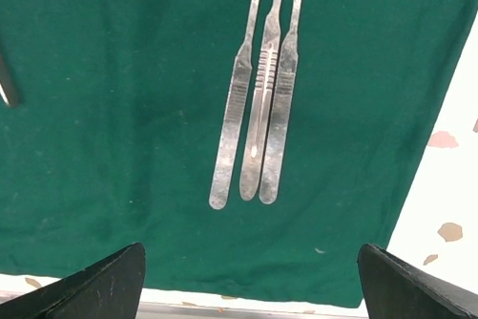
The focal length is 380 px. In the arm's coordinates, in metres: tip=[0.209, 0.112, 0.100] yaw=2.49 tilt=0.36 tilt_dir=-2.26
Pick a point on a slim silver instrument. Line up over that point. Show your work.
Slim silver instrument: pixel (288, 57)
Where the gripper would land: (250, 163)
Error right in the picture ≈ 0.020 m
Error up in the picture ≈ 0.061 m
Picture right, in the arm's axes = (cos(yaw), sin(yaw)) = (cos(2.49), sin(2.49)) = (-0.795, 0.606)
Picture up, in the arm's axes = (-sin(yaw), cos(yaw)) = (-0.606, -0.795)
Move = error right × picture right + error up × picture up = 0.020 × (-0.795, 0.606) + 0.061 × (-0.606, -0.795) = (-0.053, -0.036) m
Goal = tip + move = (0.209, 0.112) + (-0.053, -0.036) = (0.156, 0.076) m
Distance to move = √((-0.053)² + (-0.036)²) = 0.064 m
Lined up before the move (within 0.02 m)? 0.064 ≥ 0.02, so no
